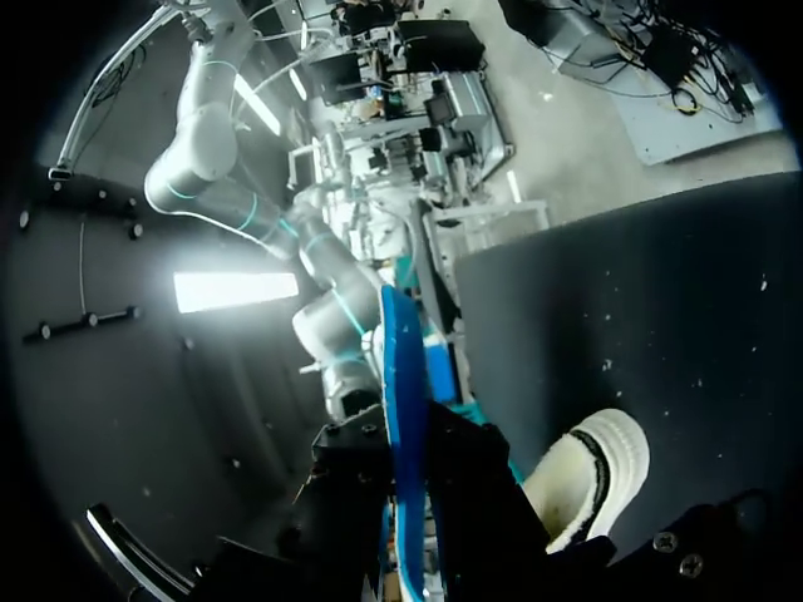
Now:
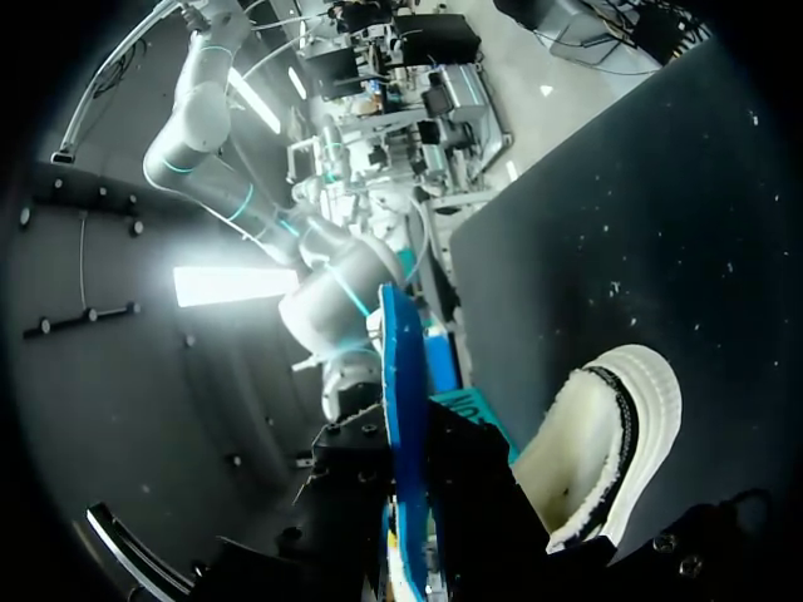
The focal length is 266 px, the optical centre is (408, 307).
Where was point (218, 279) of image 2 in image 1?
[219, 284]
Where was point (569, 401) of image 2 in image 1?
[559, 451]
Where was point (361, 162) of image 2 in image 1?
[362, 166]
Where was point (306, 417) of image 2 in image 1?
[305, 421]
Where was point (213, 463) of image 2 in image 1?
[213, 465]
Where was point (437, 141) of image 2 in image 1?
[438, 148]
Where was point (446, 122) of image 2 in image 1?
[447, 129]
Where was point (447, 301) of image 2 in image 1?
[447, 313]
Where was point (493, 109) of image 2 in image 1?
[496, 119]
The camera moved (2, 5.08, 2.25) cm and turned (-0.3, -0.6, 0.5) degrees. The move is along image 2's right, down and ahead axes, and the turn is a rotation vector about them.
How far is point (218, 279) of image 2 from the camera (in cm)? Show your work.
Match in image 1: (219, 284)
Lens distortion: too large to triangulate
Estimated depth ≈ 180.0 cm
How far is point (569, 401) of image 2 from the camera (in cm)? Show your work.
Match in image 1: (559, 451)
Lens distortion: too large to triangulate
Estimated depth ≈ 12.1 cm
